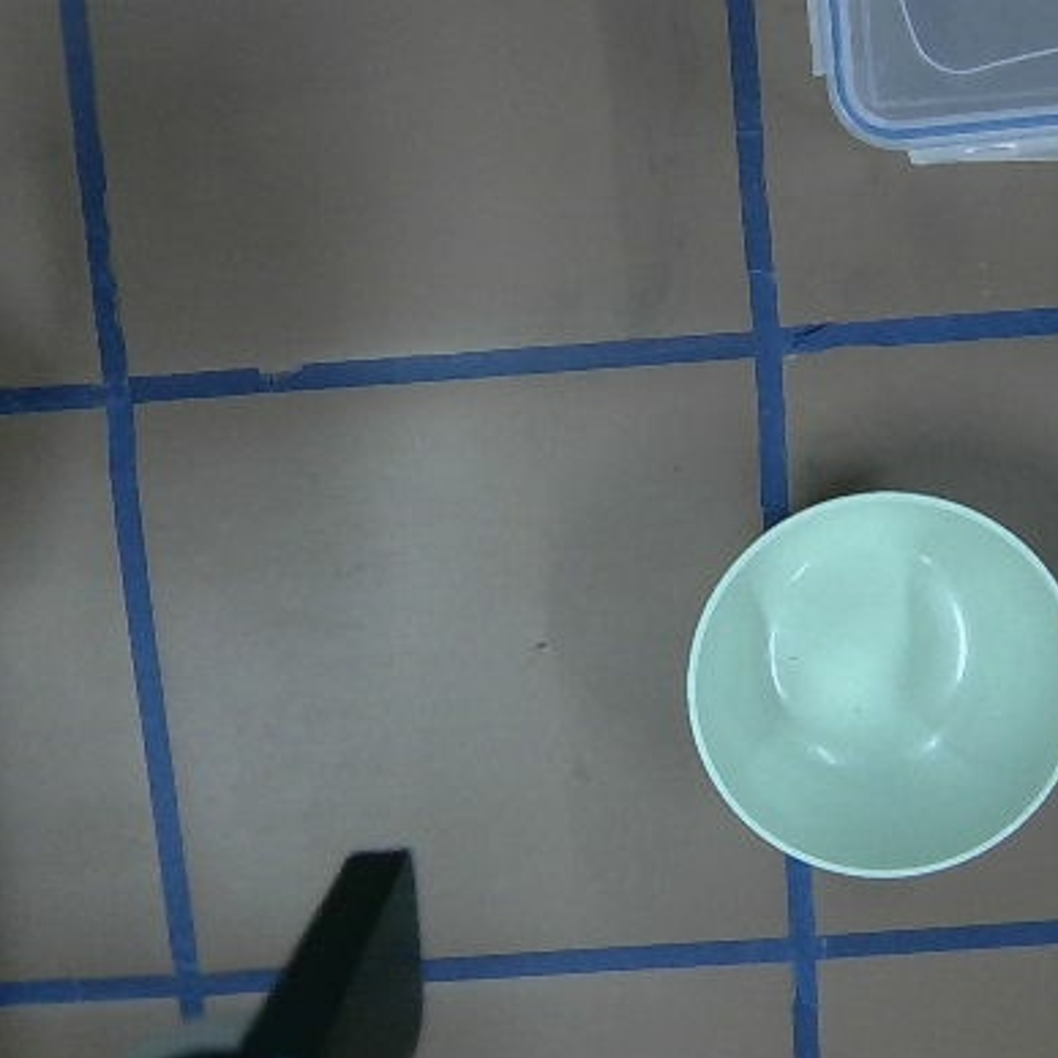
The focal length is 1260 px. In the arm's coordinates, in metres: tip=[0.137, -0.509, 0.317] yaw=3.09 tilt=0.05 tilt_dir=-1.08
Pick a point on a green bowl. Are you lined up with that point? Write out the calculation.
Green bowl: at (887, 658)
Spot straight below the gripper: (759, 543)
Error right in the picture ≈ 0.049 m
Error up in the picture ≈ -0.053 m
Picture right, in the arm's axes = (cos(yaw), sin(yaw)) = (cos(3.09), sin(3.09)) = (-0.999, 0.052)
Picture up, in the arm's axes = (-sin(yaw), cos(yaw)) = (-0.052, -0.999)
Move = error right × picture right + error up × picture up = 0.049 × (-0.999, 0.052) + (-0.053) × (-0.052, -0.999) = (-0.046, 0.055) m
Target = tip + move = (0.137, -0.509) + (-0.046, 0.055) = (0.091, -0.454) m
Length of the move = √((-0.046)² + 0.055²) = 0.072 m
Lined up (within 0.02 m)? 0.072 ≥ 0.02, so no
